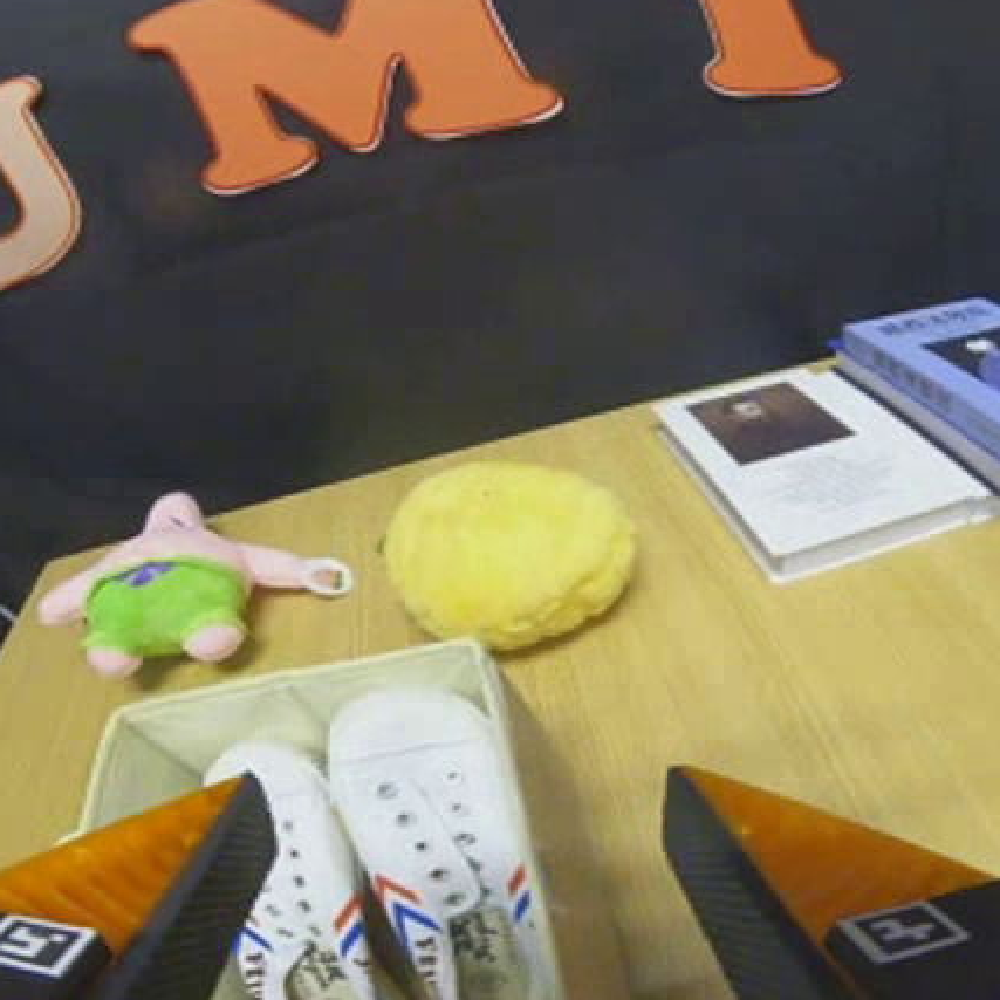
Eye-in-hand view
**For this image, determine the depth of the white-covered book at (832, 488). I need it in mm.**
525 mm.

**Judging by the image, how wide do you think the round yellow fluffy cushion is? I need it in mm.**
168 mm.

**Give me the depth of the round yellow fluffy cushion. I need it in mm.**
463 mm.

**what depth is the pale open-topped storage box at
I need it in mm.**
327 mm.

**Quick one: depth of the plush toy at (155, 598)? I need it in mm.**
541 mm.

